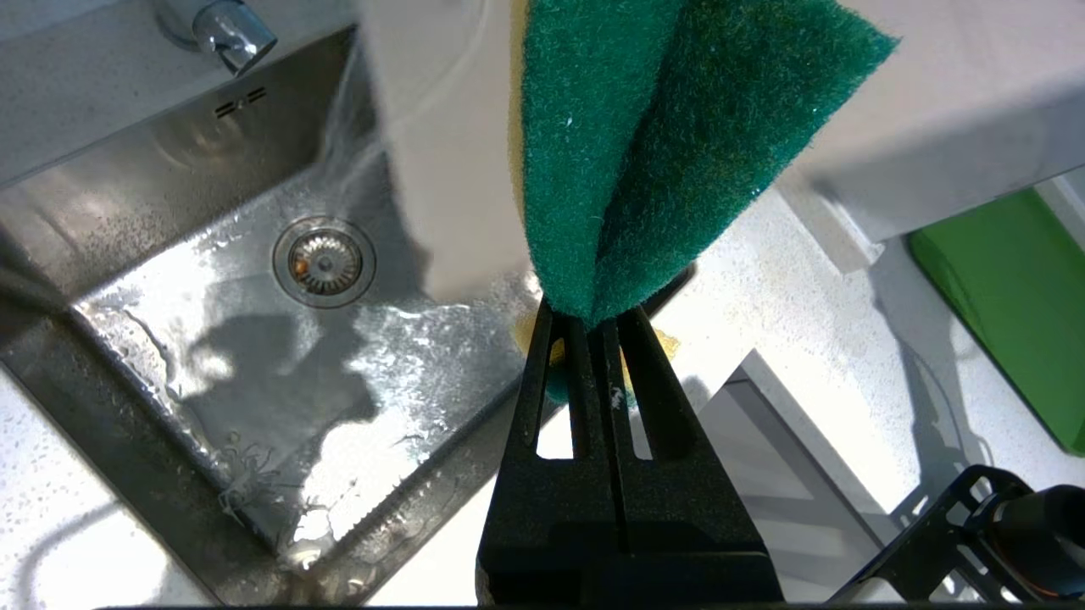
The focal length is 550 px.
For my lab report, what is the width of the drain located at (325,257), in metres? about 0.112 m
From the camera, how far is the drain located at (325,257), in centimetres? about 65.4 cm
